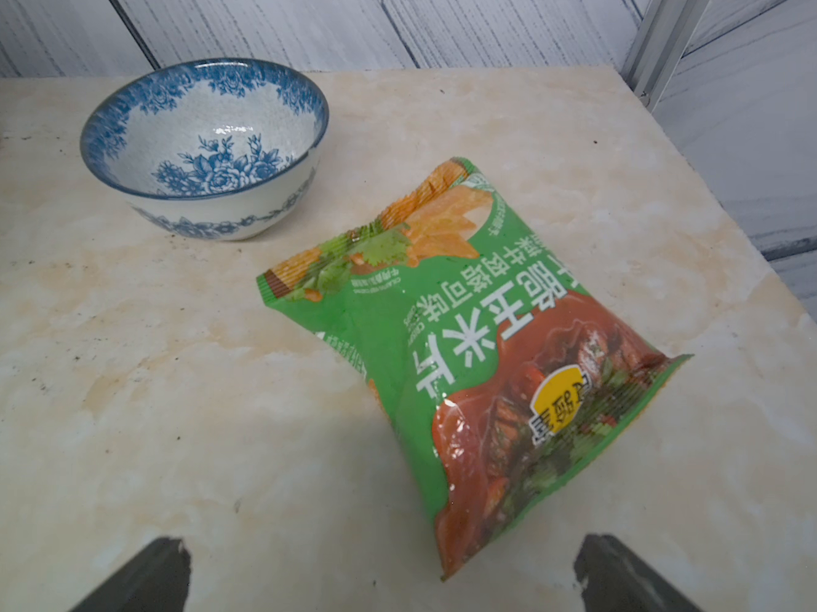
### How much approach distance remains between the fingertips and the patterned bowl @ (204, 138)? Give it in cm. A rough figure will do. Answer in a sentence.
The axial distance from the jaws to the patterned bowl @ (204, 138) is 20 cm.

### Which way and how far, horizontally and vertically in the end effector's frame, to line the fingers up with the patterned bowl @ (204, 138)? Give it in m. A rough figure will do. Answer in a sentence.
Move the gripper 0.11 m to the left and 0.06 m up.

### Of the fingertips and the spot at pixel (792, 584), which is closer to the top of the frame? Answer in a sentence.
The fingertips are closer to the top edge than the spot at pixel (792, 584).

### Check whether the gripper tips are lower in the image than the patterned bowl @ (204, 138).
Yes.

